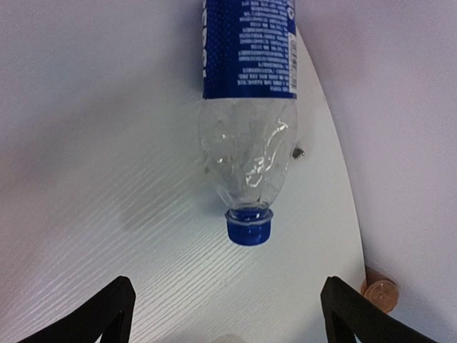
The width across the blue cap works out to 2.8 centimetres.
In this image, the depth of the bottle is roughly 12.9 centimetres.
